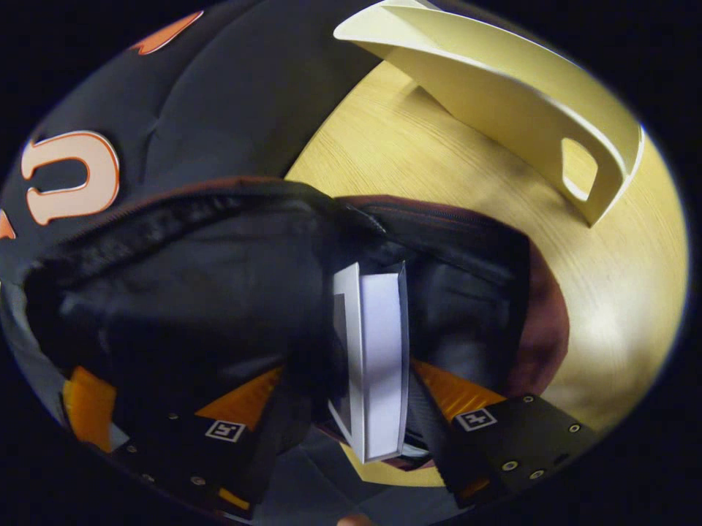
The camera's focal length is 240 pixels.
| viewer distance to the spot at column 374, row 177 (centimetres) | 32.0 |
| closest to lens, the spot at column 469, row 405 or the spot at column 303, row 125 | spot at column 469, row 405 |
| camera depth of the spot at column 463, row 406 (centimetres) | 7.5 |
| depth at the spot at column 269, row 100 (centimetres) | 29.7 |
| larger camera distance the spot at column 517, row 226 or the spot at column 364, row 133 | spot at column 364, row 133 |
| dist the spot at column 374, row 177 to the spot at column 517, row 226 (centimetres) | 20.9 |
